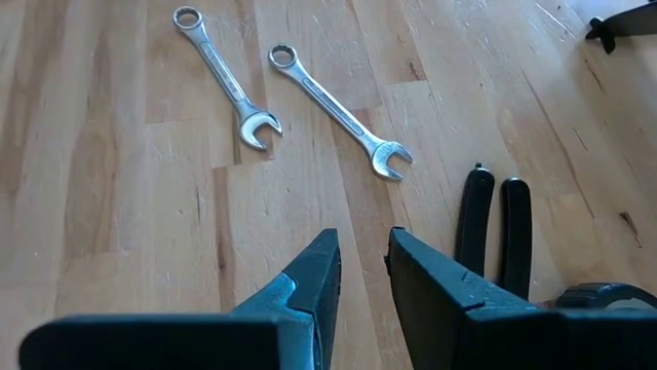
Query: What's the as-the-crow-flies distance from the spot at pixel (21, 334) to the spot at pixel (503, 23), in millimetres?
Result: about 421 millimetres
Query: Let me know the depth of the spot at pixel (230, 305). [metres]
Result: about 0.196 metres
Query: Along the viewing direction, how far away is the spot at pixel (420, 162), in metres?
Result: about 0.243 metres
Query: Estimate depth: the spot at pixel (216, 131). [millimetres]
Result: about 237 millimetres
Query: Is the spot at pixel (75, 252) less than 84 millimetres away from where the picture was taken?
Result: nope
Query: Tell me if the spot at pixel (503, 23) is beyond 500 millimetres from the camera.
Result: nope
